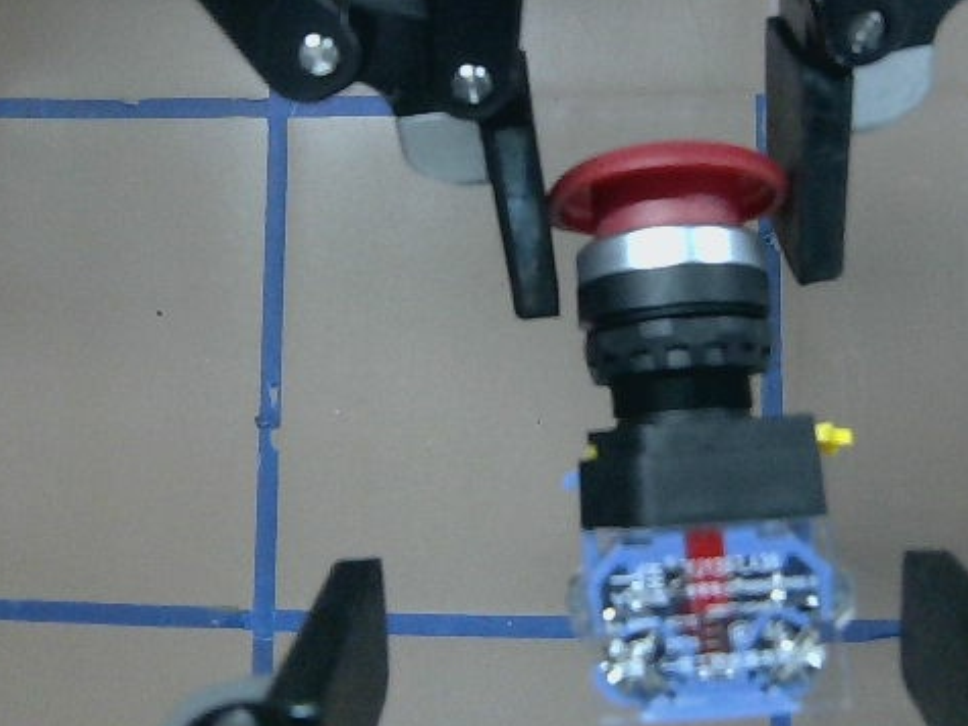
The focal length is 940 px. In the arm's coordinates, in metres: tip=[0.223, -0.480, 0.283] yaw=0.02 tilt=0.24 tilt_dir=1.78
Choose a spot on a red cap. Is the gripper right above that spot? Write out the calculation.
Red cap: pixel (679, 182)
Spot straight below the gripper: (639, 589)
Gap right in the picture ≈ 0.008 m
Gap up in the picture ≈ 0.068 m
Picture right, in the arm's axes = (cos(yaw), sin(yaw)) = (cos(0.02), sin(0.02)) = (1.000, 0.020)
Picture up, in the arm's axes = (-sin(yaw), cos(yaw)) = (-0.020, 1.000)
Move = gap right · picture right + gap up · picture up = 0.008 · (1.000, 0.020) + 0.068 · (-0.020, 1.000) = (0.007, 0.068) m
Goal = tip + move = (0.223, -0.480) + (0.007, 0.068) = (0.230, -0.412) m
Length of the move = √(0.007² + 0.068²) = 0.068 m
Lined up (within 0.02 m)? 0.068 ≥ 0.02, so no
